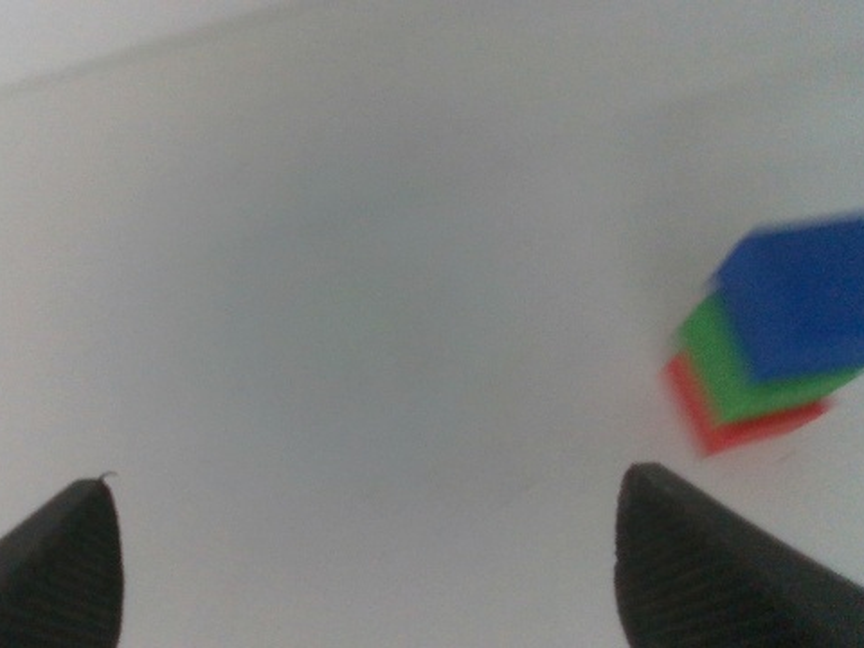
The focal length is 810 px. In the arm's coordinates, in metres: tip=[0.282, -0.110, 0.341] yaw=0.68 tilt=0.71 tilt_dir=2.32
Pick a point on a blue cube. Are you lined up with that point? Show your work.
Blue cube: pixel (810, 285)
Going straight down, the gripper lands at: (395, 594)
Gap right in the image ~ 0.161 m
Gap up in the image ~ 0.100 m
Image right, in the arm's axes = (cos(yaw), sin(yaw)) = (cos(0.68), sin(0.68)) = (0.778, 0.629)
Image up, in the arm's axes = (-sin(yaw), cos(yaw)) = (-0.629, 0.778)
Move = gap right * image right + gap up * image up = 0.161 * (0.778, 0.629) + 0.100 * (-0.629, 0.778) = (0.062, 0.179) m
Target = tip + move = (0.282, -0.110) + (0.062, 0.179) = (0.344, 0.069) m
Distance to move = sqrt(0.062**2 + 0.179**2) = 0.189 m
Lined up (within 0.02 m)? 0.189 >= 0.02, so no
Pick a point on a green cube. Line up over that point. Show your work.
Green cube: pixel (746, 398)
Going straight down, the gripper lands at: (395, 594)
Gap right in the image ~ 0.153 m
Gap up in the image ~ 0.072 m
Image right, in the arm's axes = (cos(yaw), sin(yaw)) = (cos(0.68), sin(0.68)) = (0.778, 0.629)
Image up, in the arm's axes = (-sin(yaw), cos(yaw)) = (-0.629, 0.778)
Move = gap right * image right + gap up * image up = 0.153 * (0.778, 0.629) + 0.072 * (-0.629, 0.778) = (0.074, 0.152) m
Target = tip + move = (0.282, -0.110) + (0.074, 0.152) = (0.356, 0.042) m
Distance to move = sqrt(0.074**2 + 0.152**2) = 0.169 m
Lined up already (within 0.02 m)? 0.169 >= 0.02, so no
